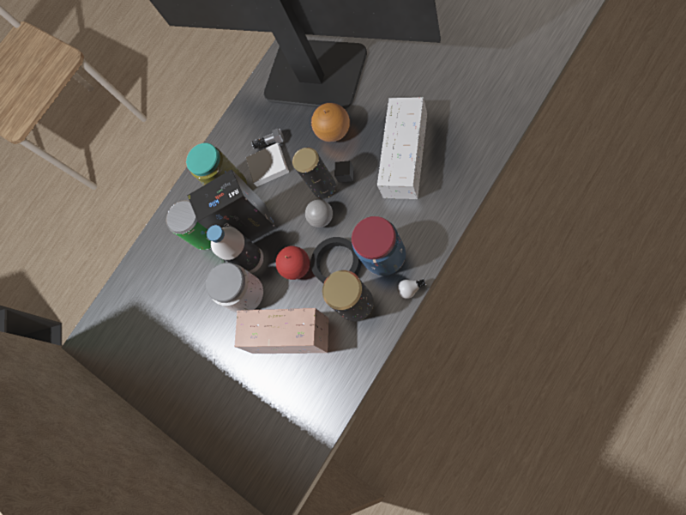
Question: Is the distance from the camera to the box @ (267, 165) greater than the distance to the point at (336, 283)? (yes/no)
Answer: yes

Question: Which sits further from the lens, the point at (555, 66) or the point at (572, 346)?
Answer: the point at (572, 346)

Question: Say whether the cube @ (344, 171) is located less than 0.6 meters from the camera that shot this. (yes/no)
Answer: no

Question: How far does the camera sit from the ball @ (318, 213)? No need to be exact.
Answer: 1.2 meters

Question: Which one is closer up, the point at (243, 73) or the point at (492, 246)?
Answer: the point at (492, 246)

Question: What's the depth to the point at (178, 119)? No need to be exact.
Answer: 2.6 meters

